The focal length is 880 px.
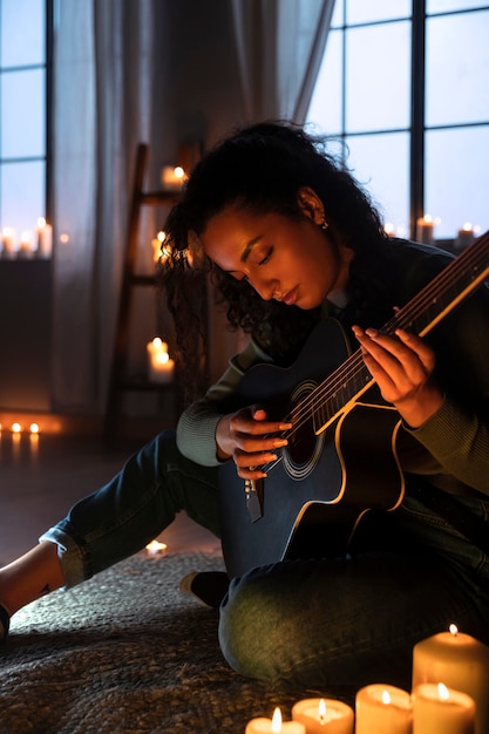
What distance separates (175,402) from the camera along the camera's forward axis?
11.5 ft

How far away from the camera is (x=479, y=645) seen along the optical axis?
2.75ft

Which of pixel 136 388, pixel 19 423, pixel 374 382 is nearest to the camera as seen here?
pixel 374 382

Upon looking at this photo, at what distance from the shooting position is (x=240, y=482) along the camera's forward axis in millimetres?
1381

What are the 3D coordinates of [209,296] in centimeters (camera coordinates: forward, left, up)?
(349, 14, 28)

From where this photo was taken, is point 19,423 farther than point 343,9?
Yes

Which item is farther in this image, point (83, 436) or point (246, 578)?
point (83, 436)

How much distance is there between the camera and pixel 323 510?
45.4 inches

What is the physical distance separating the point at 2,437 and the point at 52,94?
63.7 inches

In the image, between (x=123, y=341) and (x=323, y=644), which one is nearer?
(x=323, y=644)

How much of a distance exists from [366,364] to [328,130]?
9.13 ft

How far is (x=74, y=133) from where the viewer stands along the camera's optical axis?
3842 mm

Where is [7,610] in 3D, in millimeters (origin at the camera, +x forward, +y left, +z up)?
(1377, 372, -382)

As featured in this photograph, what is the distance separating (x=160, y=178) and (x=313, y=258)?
2585 mm

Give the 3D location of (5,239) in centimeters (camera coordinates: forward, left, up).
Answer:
(432, 118, 63)

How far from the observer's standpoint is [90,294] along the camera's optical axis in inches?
150

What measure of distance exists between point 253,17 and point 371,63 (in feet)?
1.65

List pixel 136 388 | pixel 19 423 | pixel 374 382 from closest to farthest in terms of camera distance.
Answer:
pixel 374 382 < pixel 136 388 < pixel 19 423

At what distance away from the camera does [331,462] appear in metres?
1.14

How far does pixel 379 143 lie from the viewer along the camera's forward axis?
352 centimetres

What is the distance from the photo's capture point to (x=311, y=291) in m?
1.28

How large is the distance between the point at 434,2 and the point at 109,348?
192 cm

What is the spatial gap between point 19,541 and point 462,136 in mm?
2292
